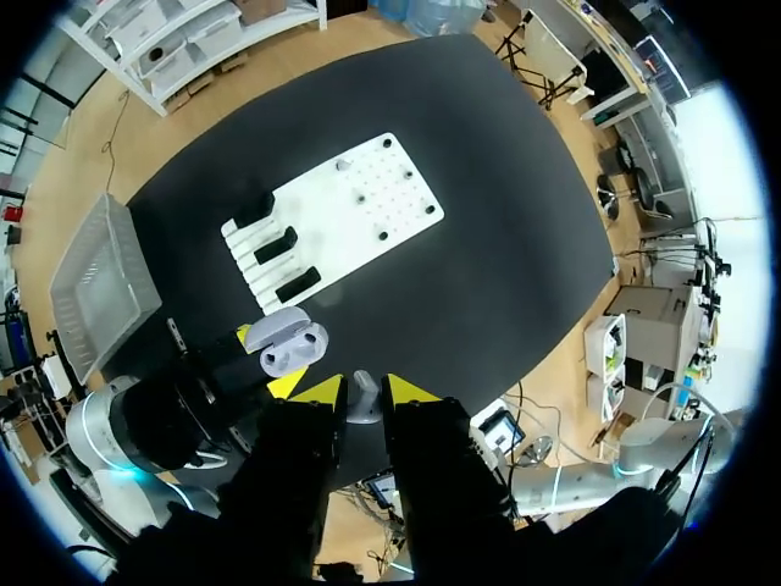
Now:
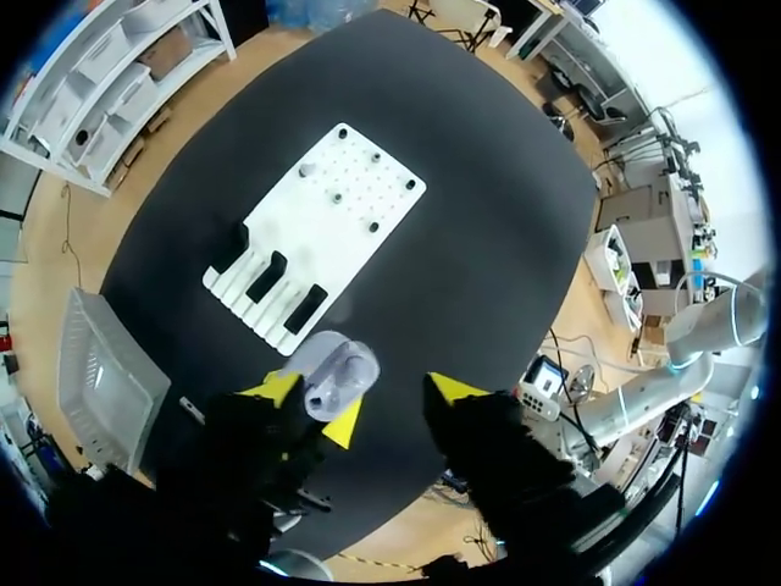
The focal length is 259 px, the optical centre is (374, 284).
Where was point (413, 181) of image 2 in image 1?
[433, 207]
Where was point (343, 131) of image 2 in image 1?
[388, 141]
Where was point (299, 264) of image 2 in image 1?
[308, 244]
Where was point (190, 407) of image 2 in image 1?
[174, 328]
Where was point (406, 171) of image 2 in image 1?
[431, 196]
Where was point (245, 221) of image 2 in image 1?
[275, 191]
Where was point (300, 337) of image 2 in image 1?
[284, 306]
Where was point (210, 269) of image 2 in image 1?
[231, 221]
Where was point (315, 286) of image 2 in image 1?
[313, 268]
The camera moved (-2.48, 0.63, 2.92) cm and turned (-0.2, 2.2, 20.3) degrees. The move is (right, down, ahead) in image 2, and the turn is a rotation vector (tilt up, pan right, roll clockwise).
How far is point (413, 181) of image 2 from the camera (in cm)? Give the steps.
In image 1: (433, 207)
Lens distortion: too large to triangulate
Estimated depth ≈ 32.7 cm
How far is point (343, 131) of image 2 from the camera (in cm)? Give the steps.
In image 1: (388, 141)
Lens distortion: too large to triangulate
Estimated depth ≈ 30.7 cm
